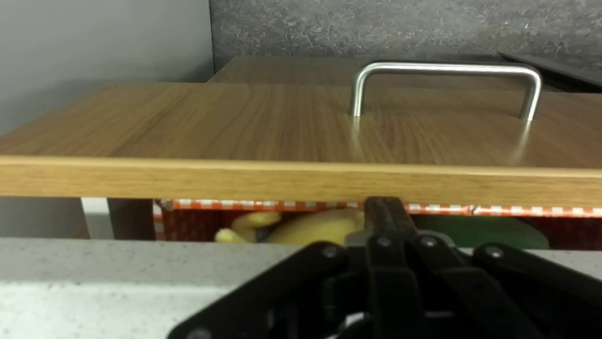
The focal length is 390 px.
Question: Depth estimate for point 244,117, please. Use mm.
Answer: Seen from the camera, point 244,117 lies at a depth of 221 mm.

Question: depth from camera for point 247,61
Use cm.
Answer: From the lens, point 247,61 is about 76.1 cm away.

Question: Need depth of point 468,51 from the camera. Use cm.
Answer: From the lens, point 468,51 is about 90.7 cm away.

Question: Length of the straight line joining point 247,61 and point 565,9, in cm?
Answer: Point 247,61 and point 565,9 sit about 71.0 cm from each other.

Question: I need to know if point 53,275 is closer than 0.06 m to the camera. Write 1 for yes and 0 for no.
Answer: 0

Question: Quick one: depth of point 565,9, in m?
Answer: Seen from the camera, point 565,9 lies at a depth of 0.865 m.

